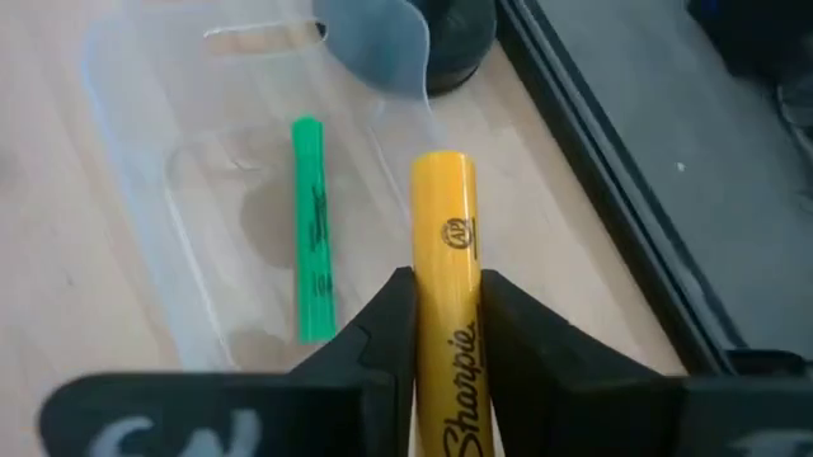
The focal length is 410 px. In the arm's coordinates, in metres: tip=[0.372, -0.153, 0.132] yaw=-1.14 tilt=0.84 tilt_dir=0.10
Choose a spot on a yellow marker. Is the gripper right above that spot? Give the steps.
Yellow marker: pixel (452, 386)
Spot straight below the gripper: (444, 299)
Offset right in the image: about -0.006 m
Offset up in the image: about -0.023 m
Image right, in the arm's axes = (cos(yaw), sin(yaw)) = (cos(-1.14), sin(-1.14)) = (0.418, -0.909)
Image up, in the arm's axes = (-sin(yaw), cos(yaw)) = (0.909, 0.418)
Move = offset right * image right + offset up * image up = -0.006 * (0.418, -0.909) + (-0.023) * (0.909, 0.418) = (-0.023, -0.004) m
New position = tip + move = (0.372, -0.153) + (-0.023, -0.004) = (0.349, -0.157) m
Distance to move = sqrt((-0.023)^2 + (-0.004)^2) = 0.023 m
Lined up (within 0.02 m)? 0.023 >= 0.02, so no
